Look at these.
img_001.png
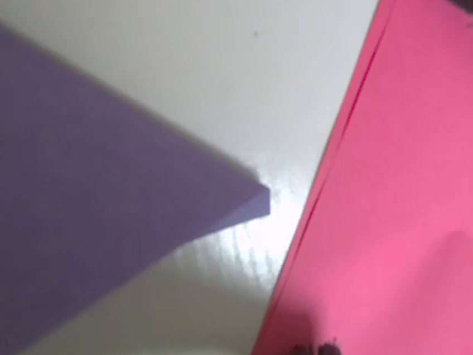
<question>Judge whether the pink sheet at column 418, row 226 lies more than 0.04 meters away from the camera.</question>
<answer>Yes.</answer>
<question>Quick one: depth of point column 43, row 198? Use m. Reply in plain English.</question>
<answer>From the look of it, point column 43, row 198 is 0.064 meters from the camera.</answer>
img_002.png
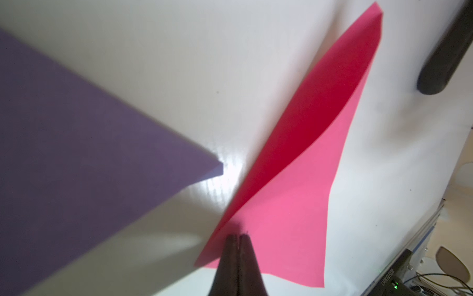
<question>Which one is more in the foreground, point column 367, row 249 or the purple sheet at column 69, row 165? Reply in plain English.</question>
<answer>Comparing how far point column 367, row 249 and the purple sheet at column 69, row 165 are from the camera, the nearer is the purple sheet at column 69, row 165.</answer>
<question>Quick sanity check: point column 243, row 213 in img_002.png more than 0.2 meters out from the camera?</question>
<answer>No.</answer>
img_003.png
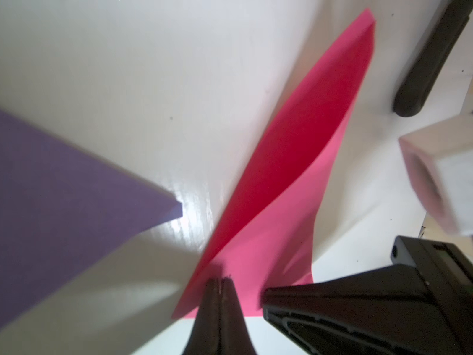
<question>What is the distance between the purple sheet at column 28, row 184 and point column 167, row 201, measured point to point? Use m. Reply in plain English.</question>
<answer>Measured point to point, the purple sheet at column 28, row 184 and point column 167, row 201 are 0.037 meters apart.</answer>
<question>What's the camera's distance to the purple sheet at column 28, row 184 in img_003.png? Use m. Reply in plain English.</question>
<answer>In camera coordinates, the purple sheet at column 28, row 184 in img_003.png has a depth of 0.044 meters.</answer>
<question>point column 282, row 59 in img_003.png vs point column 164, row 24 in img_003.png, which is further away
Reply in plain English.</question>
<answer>Comparing how far point column 282, row 59 in img_003.png and point column 164, row 24 in img_003.png are from the camera, the farther is point column 282, row 59 in img_003.png.</answer>
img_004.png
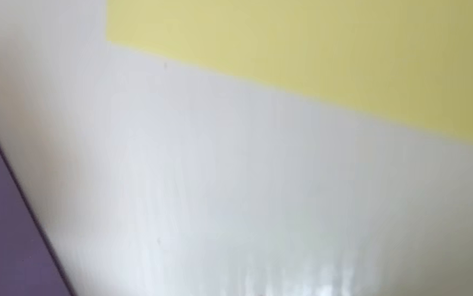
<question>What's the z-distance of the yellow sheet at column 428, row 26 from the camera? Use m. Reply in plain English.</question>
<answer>From the lens, the yellow sheet at column 428, row 26 is about 0.052 meters away.</answer>
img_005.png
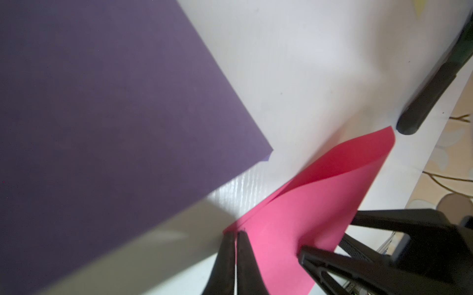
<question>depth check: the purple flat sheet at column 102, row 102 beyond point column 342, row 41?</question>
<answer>No.</answer>
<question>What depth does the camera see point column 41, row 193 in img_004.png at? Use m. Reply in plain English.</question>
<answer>Point column 41, row 193 in img_004.png appears at a camera distance of 0.136 meters.</answer>
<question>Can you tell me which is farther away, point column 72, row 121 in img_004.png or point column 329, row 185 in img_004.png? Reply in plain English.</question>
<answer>Of point column 72, row 121 in img_004.png and point column 329, row 185 in img_004.png, the one with the larger depth is point column 72, row 121 in img_004.png.</answer>
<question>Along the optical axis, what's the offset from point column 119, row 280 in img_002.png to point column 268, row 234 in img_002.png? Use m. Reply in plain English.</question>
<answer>Point column 268, row 234 in img_002.png sits deeper in the scene than point column 119, row 280 in img_002.png, by 0.036 meters.</answer>
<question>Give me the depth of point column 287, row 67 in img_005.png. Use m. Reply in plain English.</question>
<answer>Point column 287, row 67 in img_005.png sits 0.076 meters from the camera.</answer>
